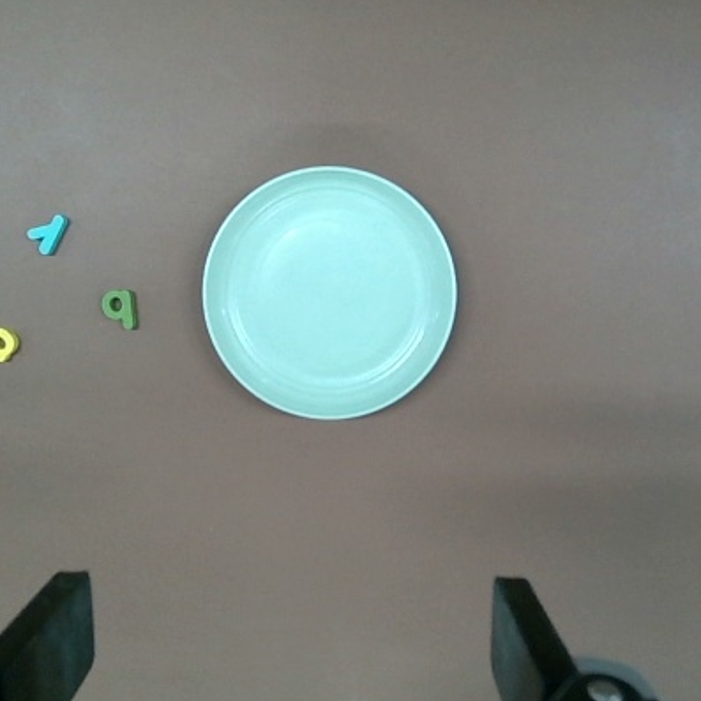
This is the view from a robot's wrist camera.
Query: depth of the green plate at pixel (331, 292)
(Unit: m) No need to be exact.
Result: That's 0.56 meters.
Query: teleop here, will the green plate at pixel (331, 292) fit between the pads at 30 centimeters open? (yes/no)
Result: Yes
